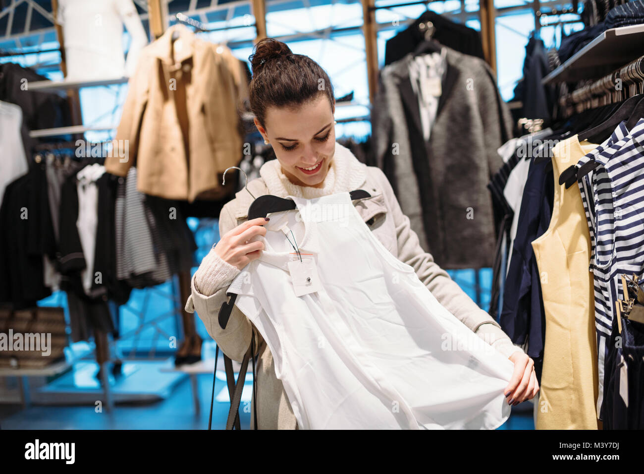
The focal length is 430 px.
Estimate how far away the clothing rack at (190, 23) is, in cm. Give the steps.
Edges: (175, 14), (209, 30)
Actual size ≈ 20.6 cm
Size in the image = sqrt((209 - 175)^2 + (30 - 14)^2) = 38 px
Depth = focal length * actual size / size in the image = 430 * 20.6 / 38 = 233.1 cm
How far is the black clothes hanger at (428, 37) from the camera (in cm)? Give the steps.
Edges: (421, 16), (421, 54)
Actual size ≈ 18.5 cm
Size in the image = 54 - 16 = 38 px
Depth = focal length * actual size / size in the image = 430 * 18.5 / 38 = 209.3 cm
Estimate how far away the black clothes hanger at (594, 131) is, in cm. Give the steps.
Edges: (632, 97), (559, 184)
Actual size ≈ 36.9 cm
Size in the image = sqrt((632 - 559)^2 + (184 - 97)^2) = 114 px
Depth = focal length * actual size / size in the image = 430 * 36.9 / 114 = 139.2 cm
